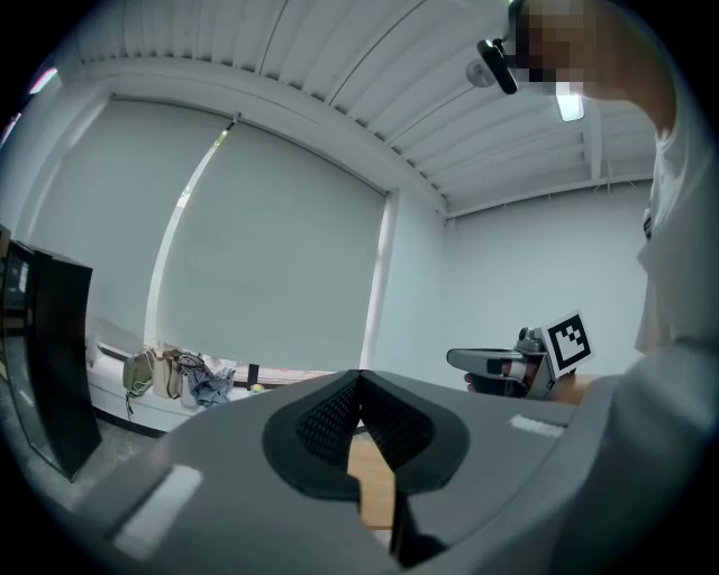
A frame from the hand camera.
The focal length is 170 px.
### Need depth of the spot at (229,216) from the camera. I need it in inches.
39.6 inches.

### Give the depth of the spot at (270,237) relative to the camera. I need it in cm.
117.4 centimetres.

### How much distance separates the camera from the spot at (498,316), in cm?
153.2 centimetres.

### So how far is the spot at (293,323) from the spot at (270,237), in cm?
69.0 centimetres.

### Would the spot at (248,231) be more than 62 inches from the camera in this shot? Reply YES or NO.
NO.

